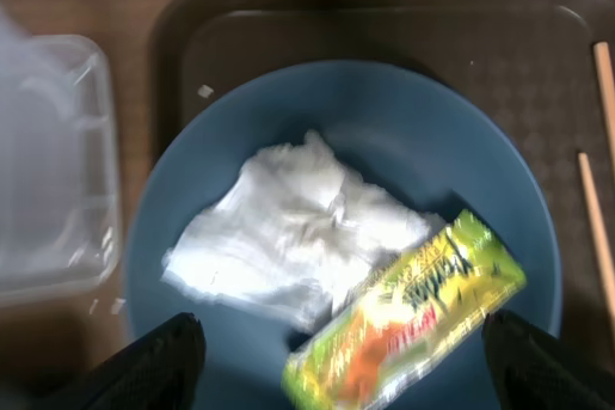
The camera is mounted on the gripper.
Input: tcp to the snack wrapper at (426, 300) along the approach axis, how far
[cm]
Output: 8.8
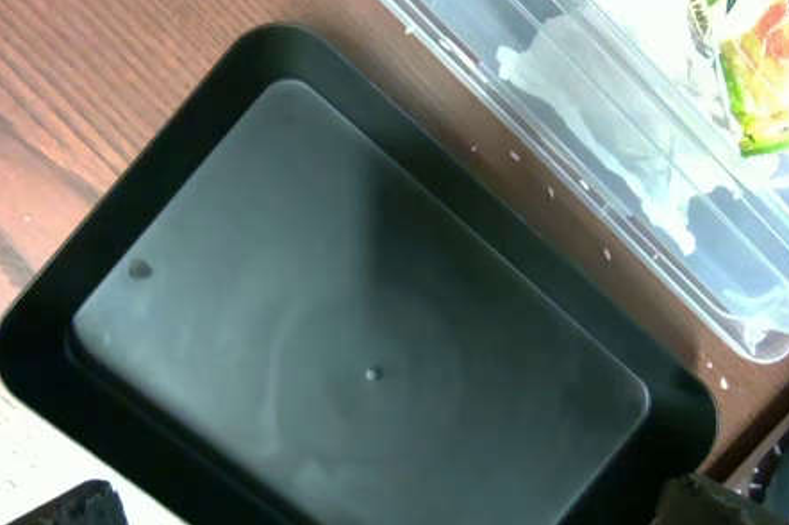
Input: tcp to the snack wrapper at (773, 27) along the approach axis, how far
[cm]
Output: 19.1
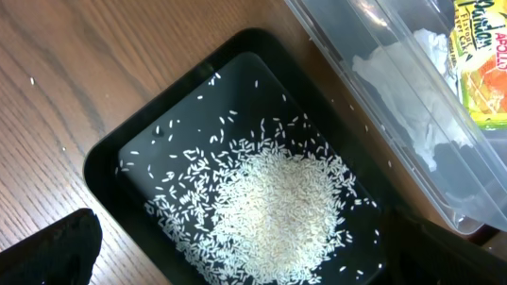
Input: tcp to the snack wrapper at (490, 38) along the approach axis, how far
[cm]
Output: 18.7
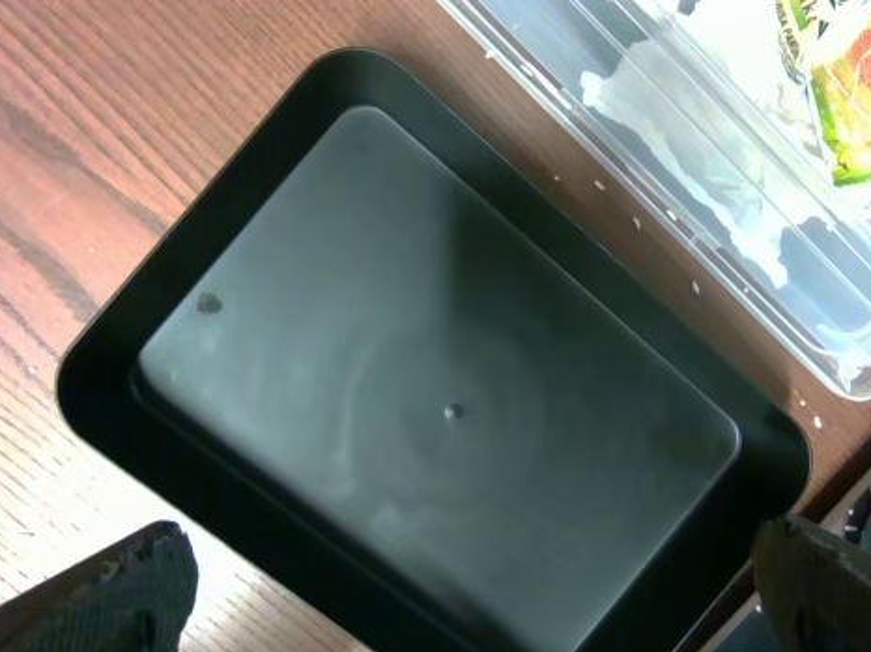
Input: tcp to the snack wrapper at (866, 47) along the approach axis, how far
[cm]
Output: 19.3
